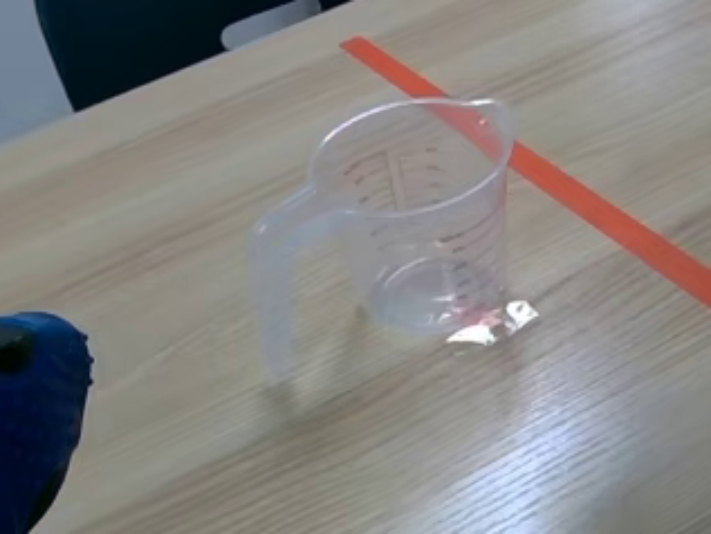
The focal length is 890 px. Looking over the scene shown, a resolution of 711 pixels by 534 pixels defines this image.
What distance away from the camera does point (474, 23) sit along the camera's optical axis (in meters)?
0.697

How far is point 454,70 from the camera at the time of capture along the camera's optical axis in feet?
2.116

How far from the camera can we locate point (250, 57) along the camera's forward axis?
0.721 m

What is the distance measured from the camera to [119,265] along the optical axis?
0.532 m

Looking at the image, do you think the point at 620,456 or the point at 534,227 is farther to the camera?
the point at 534,227

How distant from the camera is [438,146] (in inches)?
17.56

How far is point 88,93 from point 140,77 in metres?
0.053

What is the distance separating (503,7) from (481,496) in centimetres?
46.5

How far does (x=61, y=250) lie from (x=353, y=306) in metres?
0.206

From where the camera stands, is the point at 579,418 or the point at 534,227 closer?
the point at 579,418

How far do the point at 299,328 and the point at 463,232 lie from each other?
113mm

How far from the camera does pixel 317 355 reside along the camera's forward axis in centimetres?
44.1

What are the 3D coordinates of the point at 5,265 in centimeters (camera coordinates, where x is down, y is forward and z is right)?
(0.0, 55.4, -21.8)

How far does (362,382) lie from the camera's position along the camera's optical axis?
0.422 meters

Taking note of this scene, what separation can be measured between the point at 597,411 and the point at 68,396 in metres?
0.313

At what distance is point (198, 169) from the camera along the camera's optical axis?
60.2 cm

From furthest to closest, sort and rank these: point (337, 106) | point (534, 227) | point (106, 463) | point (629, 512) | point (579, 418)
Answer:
point (337, 106) > point (534, 227) > point (106, 463) > point (579, 418) > point (629, 512)

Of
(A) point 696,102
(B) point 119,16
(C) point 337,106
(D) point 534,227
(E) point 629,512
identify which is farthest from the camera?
(B) point 119,16

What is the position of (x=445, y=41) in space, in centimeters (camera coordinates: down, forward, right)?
(-16.7, 68.2, 6.7)

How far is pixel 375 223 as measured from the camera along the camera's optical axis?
1.243 feet

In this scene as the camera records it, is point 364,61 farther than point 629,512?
Yes

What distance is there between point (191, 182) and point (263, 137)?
6.2 centimetres

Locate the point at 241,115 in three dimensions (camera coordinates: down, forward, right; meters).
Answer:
(-0.107, 0.651, -0.082)
